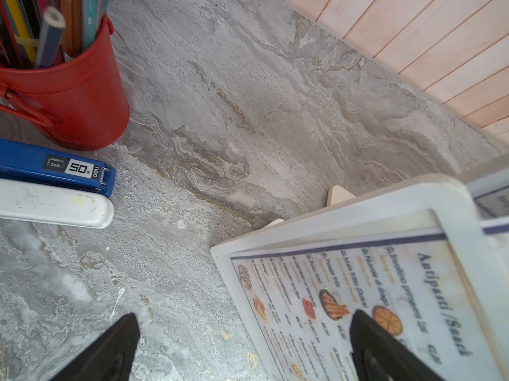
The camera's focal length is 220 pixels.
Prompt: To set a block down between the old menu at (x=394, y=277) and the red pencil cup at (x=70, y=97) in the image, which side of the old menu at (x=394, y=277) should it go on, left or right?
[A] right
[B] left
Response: [B] left

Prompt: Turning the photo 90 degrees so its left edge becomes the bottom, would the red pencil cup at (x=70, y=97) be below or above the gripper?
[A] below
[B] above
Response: [A] below

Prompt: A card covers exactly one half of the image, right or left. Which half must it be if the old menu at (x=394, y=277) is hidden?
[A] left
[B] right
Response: [B] right

